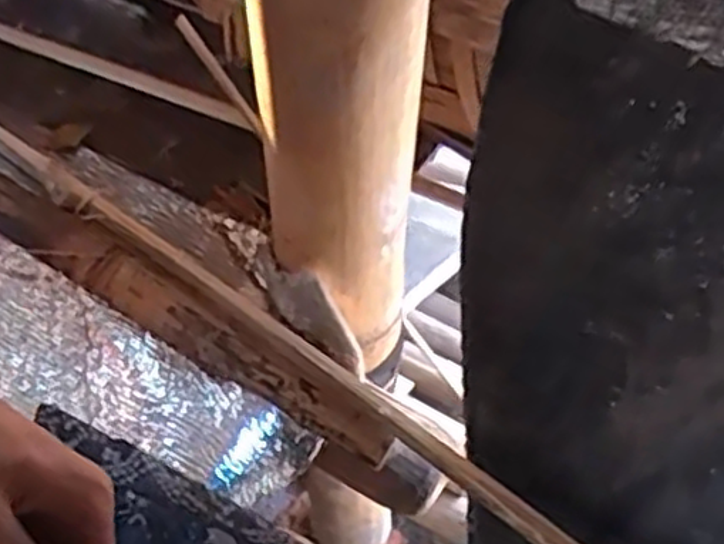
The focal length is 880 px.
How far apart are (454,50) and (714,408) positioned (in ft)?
0.808

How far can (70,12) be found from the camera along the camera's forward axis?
740 mm

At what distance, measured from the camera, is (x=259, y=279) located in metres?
0.601

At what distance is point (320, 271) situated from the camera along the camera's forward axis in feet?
1.680

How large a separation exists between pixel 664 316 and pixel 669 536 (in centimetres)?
13.2

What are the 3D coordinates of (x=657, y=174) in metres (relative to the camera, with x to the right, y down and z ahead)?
(0.108, -0.034, 0.347)

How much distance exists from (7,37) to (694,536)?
59.6 cm

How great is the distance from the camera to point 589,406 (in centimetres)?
41.9

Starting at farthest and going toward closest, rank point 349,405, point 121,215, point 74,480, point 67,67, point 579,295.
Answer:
point 67,67, point 121,215, point 349,405, point 579,295, point 74,480

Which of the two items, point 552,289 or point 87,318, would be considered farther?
point 87,318

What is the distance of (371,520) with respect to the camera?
814mm

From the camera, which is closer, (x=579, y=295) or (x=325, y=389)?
(x=579, y=295)

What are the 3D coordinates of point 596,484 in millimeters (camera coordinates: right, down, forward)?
(117, 108, 446)

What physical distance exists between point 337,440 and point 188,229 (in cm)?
20.0

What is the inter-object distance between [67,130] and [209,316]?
21.9 centimetres

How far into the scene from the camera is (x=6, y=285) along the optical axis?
1.906 ft

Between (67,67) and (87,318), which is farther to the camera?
(67,67)

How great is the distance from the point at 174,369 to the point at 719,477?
1.019 ft

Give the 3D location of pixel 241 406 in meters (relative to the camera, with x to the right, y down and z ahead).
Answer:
(-0.074, 0.082, 0.529)

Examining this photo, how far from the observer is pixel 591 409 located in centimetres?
42.0

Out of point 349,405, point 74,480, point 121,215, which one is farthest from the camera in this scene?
point 121,215

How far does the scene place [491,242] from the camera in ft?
1.301

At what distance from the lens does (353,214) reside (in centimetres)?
46.8
